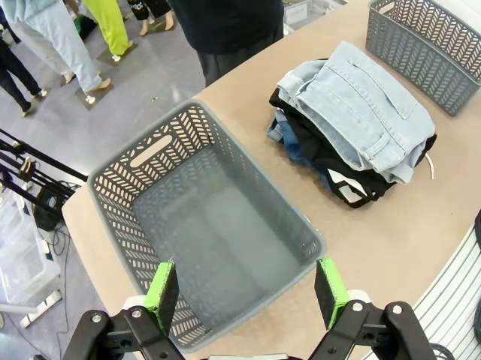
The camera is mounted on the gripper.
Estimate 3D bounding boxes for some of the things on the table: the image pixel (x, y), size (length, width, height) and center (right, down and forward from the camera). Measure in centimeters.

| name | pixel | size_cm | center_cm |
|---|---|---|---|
| blue denim shorts | [371, 121] | [23.4, 17.2, 13.6] | [20.1, -9.6, 41.4] |
| gray plastic basket | [185, 192] | [31.5, 22.8, 11.5] | [-6.3, 6.3, 40.5] |

